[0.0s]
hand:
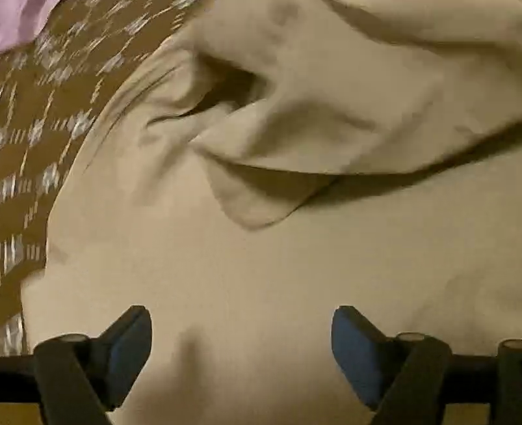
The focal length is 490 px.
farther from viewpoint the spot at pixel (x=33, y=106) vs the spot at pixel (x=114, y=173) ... spot at pixel (x=33, y=106)
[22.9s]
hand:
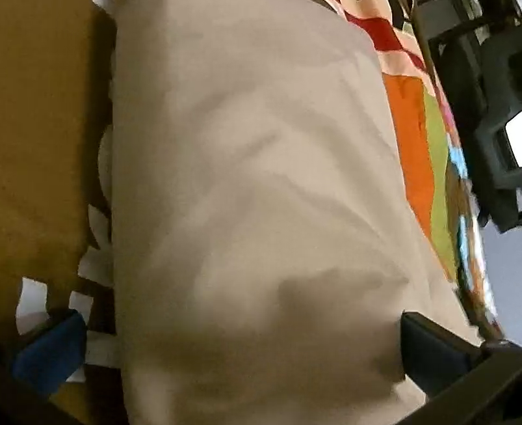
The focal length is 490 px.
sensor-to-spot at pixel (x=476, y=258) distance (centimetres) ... 64.7
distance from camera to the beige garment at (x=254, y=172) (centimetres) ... 15.2
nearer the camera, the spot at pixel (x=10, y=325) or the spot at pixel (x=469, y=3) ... spot at pixel (x=10, y=325)
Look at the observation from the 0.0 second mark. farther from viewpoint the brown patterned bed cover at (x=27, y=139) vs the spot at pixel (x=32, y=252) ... brown patterned bed cover at (x=27, y=139)
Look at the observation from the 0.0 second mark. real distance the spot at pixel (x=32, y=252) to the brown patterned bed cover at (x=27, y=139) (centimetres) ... 16.1
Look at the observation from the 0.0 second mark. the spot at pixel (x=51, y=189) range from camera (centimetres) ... 33.5
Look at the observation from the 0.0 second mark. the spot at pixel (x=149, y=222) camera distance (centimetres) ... 24.2
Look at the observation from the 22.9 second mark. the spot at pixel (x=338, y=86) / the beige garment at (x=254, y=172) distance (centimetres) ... 6.9
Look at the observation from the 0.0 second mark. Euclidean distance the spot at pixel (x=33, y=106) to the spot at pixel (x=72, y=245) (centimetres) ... 25.4
